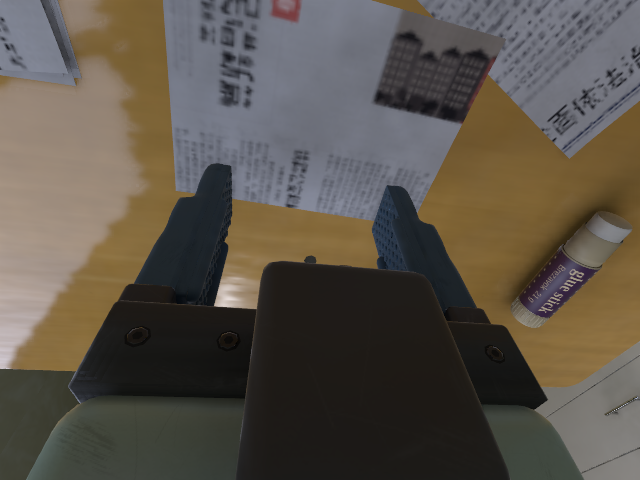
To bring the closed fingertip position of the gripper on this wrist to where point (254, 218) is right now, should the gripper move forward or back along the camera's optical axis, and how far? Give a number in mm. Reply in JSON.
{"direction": "forward", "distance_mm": 40}

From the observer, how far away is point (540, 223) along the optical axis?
0.210 metres

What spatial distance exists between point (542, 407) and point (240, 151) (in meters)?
2.115

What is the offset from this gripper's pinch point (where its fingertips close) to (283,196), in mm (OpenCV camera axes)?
(-15, -6, 30)

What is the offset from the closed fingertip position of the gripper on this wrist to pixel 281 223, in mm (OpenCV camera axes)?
(-18, 9, 43)

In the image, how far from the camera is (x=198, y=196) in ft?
0.392

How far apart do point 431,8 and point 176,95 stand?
11.7 cm

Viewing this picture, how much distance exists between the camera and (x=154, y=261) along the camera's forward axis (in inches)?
3.62

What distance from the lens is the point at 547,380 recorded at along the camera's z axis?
36.1cm

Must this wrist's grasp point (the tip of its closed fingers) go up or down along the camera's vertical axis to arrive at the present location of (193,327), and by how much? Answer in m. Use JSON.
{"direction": "down", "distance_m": 0.038}

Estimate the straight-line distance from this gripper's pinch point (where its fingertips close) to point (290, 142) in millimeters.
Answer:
34

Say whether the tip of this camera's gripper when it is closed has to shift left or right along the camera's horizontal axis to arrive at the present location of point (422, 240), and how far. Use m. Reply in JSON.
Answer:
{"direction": "right", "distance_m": 0.045}

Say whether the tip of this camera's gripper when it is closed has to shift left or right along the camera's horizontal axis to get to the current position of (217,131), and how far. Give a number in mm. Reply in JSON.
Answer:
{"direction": "left", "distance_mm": 45}

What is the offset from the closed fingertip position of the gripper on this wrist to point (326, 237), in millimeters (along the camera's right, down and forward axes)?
(10, 18, 52)

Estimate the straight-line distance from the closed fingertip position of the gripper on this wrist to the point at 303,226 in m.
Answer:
0.047

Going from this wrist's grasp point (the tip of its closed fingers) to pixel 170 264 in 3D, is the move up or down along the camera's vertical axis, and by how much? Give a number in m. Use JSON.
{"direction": "down", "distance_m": 0.027}

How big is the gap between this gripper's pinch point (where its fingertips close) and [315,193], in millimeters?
31

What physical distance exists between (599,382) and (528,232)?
1720mm

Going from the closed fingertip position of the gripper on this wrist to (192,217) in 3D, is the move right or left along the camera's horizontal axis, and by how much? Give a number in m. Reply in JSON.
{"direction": "left", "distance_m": 0.037}

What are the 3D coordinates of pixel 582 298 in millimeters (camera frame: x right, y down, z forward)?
(218, 49, 265)
